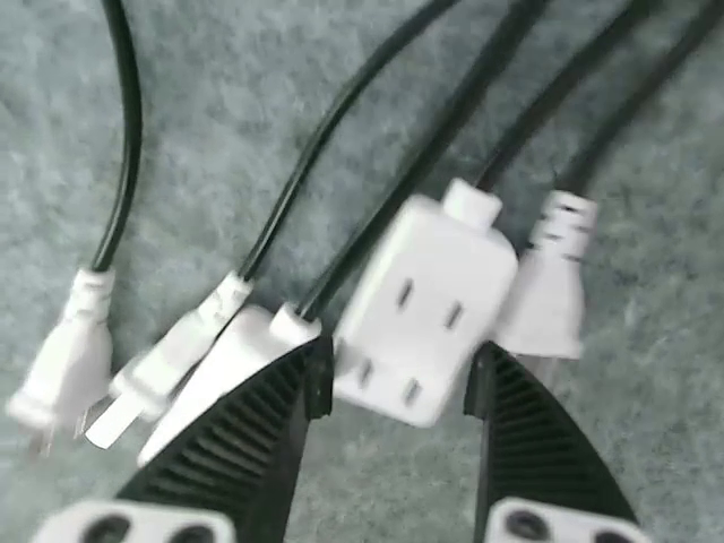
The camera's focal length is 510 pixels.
**On screen, is the white two-prong plug at (x=69, y=376) positioned down or up compared with the white plastic plug at (x=438, y=276)?**
Down

**Is a gripper opening of 0.02 m wide enough to fit around the white plastic plug at (x=438, y=276)? (Y/N)**
N

**Given that the white two-prong plug at (x=69, y=376) won't move, must the white plastic plug at (x=438, y=276) go left or right to reach it?**
Left

